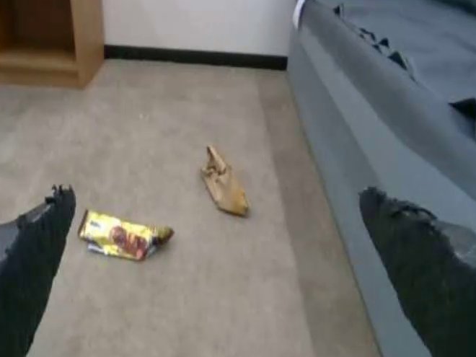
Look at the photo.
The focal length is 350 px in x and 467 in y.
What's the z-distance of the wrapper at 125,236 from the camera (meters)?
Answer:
0.745 meters
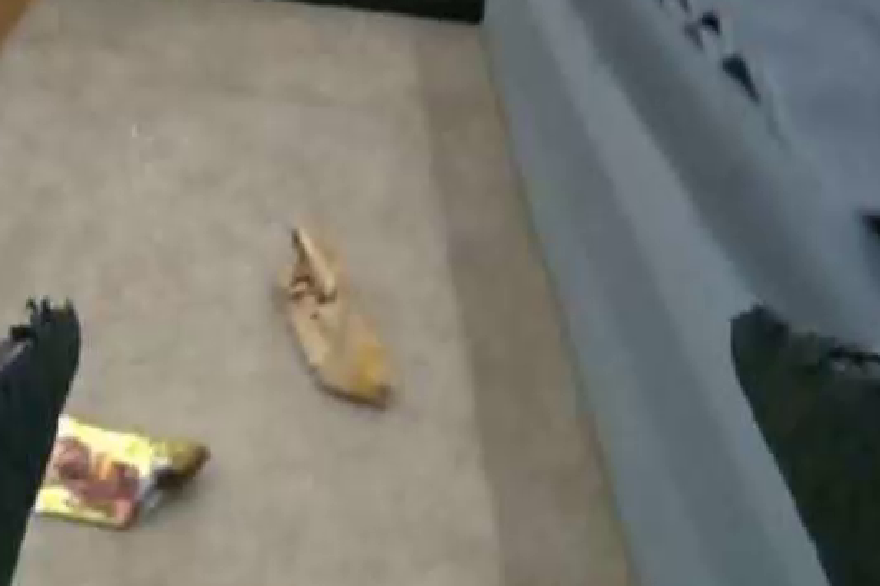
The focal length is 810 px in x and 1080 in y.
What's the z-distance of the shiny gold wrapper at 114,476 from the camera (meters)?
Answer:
0.685 meters
